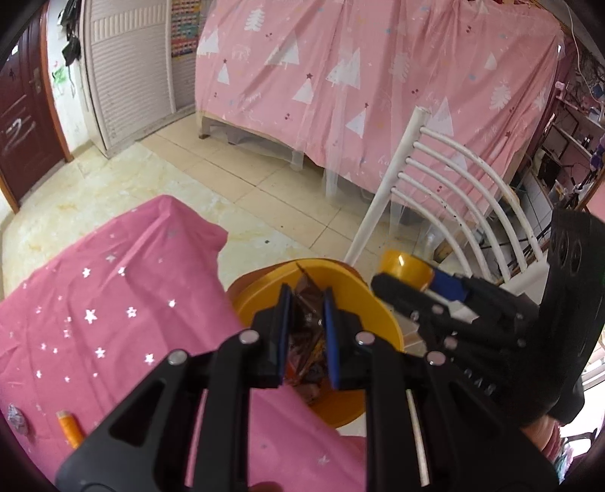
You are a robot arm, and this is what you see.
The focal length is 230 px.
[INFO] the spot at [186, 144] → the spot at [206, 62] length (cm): 68.0
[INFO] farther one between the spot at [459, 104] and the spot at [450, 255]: spot at [450, 255]
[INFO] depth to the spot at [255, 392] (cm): 14.1
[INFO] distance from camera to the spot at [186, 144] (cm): 157.1
